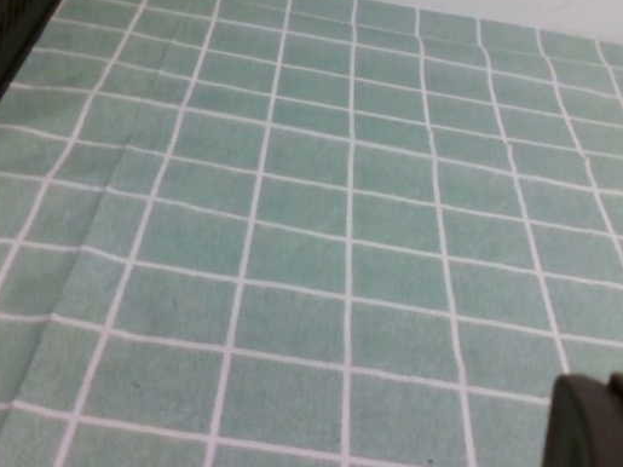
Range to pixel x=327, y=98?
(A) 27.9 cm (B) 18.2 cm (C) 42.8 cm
C
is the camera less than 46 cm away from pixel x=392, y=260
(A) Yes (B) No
A
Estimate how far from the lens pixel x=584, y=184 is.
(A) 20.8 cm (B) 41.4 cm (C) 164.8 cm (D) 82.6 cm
B
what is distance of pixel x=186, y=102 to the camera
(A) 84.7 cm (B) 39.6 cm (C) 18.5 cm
B
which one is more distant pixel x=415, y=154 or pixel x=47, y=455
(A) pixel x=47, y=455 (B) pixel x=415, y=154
B
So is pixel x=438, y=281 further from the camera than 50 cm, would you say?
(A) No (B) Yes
A
